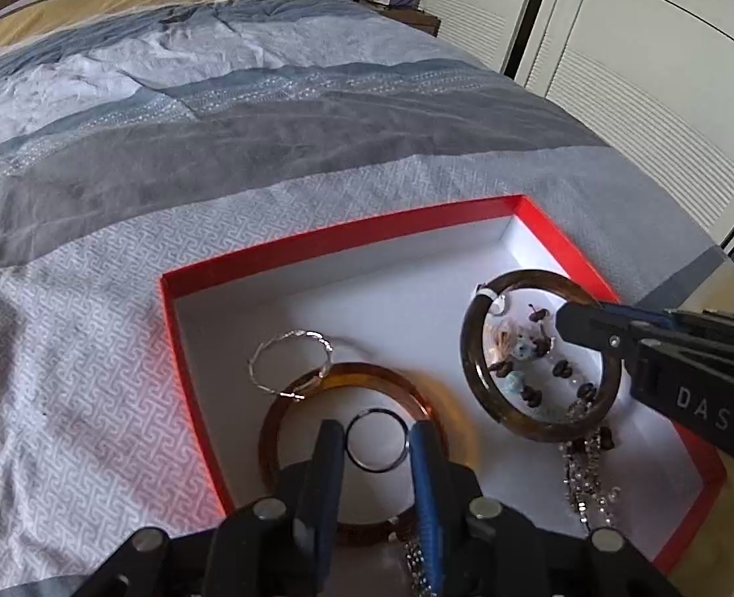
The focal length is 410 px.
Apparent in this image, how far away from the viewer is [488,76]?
20.51 inches

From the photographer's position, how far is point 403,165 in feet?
0.94

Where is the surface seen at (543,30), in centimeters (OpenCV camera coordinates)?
(57.3, -90.4, 104.1)

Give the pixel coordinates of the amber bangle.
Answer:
(271, 426)

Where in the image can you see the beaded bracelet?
[522,349]

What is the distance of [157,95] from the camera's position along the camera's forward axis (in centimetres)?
34.4

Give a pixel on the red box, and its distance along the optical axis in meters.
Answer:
(317, 244), 0.181 meters

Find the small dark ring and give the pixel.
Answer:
(376, 441)

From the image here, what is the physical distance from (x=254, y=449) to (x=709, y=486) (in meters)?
0.22

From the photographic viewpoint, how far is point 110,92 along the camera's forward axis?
35.6 centimetres

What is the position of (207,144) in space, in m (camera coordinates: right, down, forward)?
(-0.123, -0.120, 0.280)

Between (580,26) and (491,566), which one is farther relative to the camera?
(580,26)

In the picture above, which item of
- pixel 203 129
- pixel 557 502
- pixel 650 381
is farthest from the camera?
pixel 203 129

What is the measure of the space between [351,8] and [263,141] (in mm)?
754

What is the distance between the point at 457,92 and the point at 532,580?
0.50 meters

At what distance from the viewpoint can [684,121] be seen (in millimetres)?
757

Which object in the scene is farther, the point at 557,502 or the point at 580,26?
the point at 580,26

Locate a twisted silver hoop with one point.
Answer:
(261, 357)

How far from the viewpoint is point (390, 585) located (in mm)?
123

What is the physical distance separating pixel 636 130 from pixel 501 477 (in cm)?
117.1

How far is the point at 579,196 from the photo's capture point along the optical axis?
0.31 metres

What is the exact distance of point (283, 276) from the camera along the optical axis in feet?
0.60
